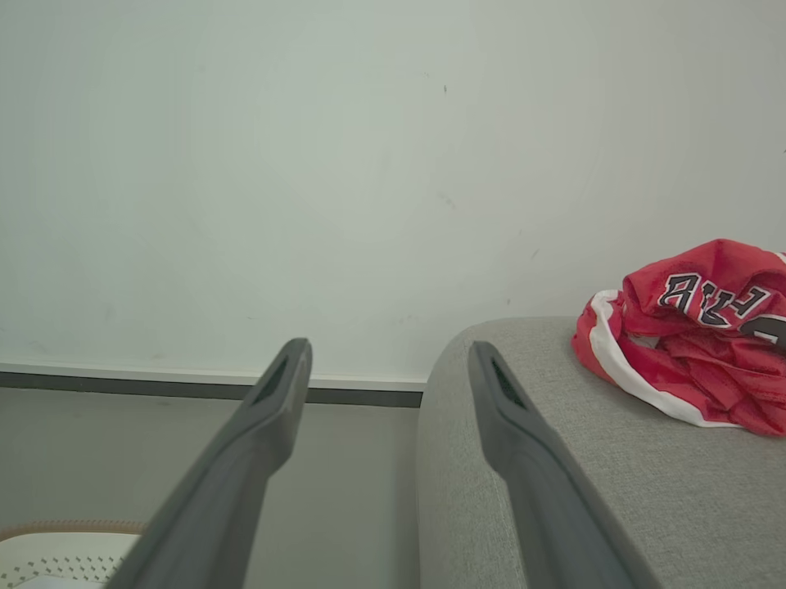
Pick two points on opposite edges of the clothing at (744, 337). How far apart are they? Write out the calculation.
Real span ≈ 13.6 cm
Edge pixels: (724, 425), (765, 250)
Span in the image = sqrt((765 - 724)^2 + (425 - 250)^2) = 180 px
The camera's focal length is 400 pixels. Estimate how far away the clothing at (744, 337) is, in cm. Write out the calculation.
Depth = focal length * real span / span in the image = 400 * 13.6 / 180 = 30.2 cm
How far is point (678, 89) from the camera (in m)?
0.57
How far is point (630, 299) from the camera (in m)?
0.35
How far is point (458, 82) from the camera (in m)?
0.58
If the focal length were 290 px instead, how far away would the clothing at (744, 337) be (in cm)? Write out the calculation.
Depth = focal length * real span / span in the image = 290 * 13.6 / 180 = 21.9 cm
